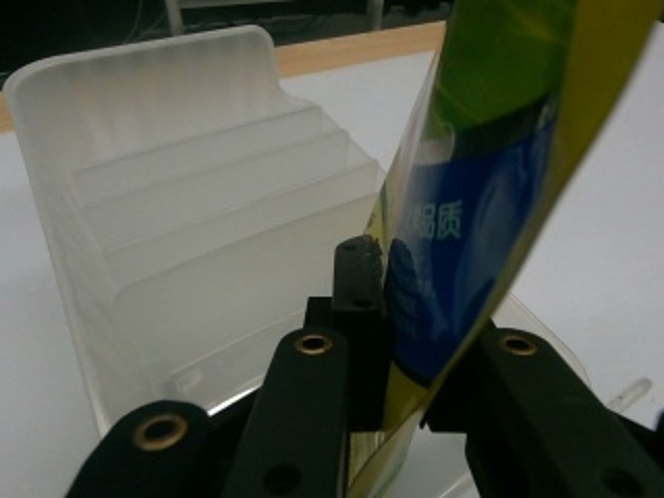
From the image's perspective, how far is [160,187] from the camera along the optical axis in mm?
192

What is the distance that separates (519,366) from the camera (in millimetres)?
67

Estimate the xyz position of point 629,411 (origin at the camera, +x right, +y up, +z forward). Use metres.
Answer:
(0.139, -0.076, 0.204)

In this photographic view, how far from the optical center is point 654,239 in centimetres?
28.1

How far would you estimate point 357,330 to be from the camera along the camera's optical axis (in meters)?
0.080

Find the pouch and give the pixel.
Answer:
(484,196)

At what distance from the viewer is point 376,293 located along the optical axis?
85 millimetres

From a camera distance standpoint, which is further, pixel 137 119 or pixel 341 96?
pixel 341 96

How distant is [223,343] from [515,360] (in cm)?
15.9

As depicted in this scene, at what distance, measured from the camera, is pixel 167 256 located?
171mm

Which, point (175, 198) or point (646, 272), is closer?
point (175, 198)

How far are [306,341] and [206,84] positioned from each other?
200 millimetres

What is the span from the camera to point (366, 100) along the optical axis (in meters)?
0.368

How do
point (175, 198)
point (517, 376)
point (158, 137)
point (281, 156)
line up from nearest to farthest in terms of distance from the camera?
point (517, 376), point (175, 198), point (281, 156), point (158, 137)

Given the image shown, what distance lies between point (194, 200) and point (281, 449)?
15.4cm

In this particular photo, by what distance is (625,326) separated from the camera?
235 mm

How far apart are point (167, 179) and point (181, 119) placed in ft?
0.194

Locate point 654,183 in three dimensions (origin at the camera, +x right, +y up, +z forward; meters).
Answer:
(0.236, 0.048, 0.320)
